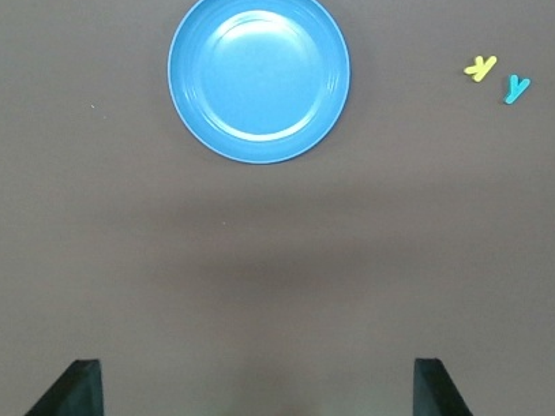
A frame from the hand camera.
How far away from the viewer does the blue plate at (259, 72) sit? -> 22.9 in
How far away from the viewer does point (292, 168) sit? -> 24.4 in
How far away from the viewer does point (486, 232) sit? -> 25.0 in
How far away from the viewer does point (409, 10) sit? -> 22.3 in
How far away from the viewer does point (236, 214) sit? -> 25.0 in
